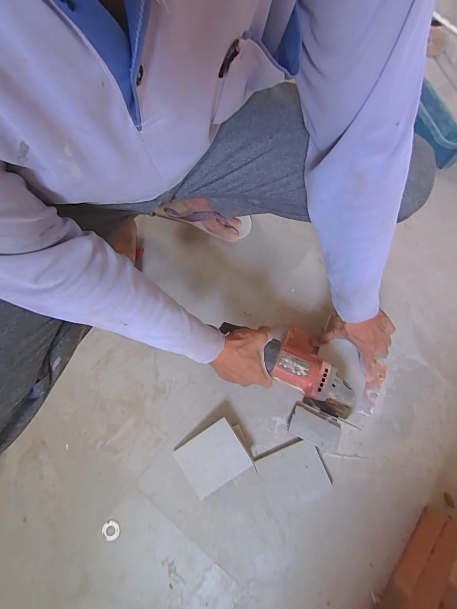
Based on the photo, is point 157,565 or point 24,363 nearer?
point 24,363

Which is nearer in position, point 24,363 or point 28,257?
point 28,257

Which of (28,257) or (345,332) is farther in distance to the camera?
(345,332)

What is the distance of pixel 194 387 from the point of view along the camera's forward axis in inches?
21.92

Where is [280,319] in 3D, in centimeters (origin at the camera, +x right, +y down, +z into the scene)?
(10.9, 3.2, 59.1)

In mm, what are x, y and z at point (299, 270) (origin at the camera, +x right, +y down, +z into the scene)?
(157, -75, 620)

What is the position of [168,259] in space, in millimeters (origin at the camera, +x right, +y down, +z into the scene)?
(-133, -100, 617)

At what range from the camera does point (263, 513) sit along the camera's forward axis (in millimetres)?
496

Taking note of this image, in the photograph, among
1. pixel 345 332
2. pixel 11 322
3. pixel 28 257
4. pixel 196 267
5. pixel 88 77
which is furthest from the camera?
pixel 196 267

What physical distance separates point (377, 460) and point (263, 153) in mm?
562

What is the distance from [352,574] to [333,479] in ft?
0.482

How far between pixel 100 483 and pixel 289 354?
1.376 feet

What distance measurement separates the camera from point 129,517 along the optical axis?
1.635ft

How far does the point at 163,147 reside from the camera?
0.251 metres

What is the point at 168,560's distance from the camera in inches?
19.01

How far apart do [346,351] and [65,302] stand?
46.0cm

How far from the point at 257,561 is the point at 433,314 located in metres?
0.575

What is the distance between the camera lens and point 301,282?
2.008 feet

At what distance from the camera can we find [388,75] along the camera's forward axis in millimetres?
209

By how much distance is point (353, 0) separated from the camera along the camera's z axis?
0.572 ft

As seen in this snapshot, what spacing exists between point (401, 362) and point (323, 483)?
27.9 cm

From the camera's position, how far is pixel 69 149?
193 mm

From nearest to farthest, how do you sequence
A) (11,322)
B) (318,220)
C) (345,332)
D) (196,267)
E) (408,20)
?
(408,20), (11,322), (318,220), (345,332), (196,267)
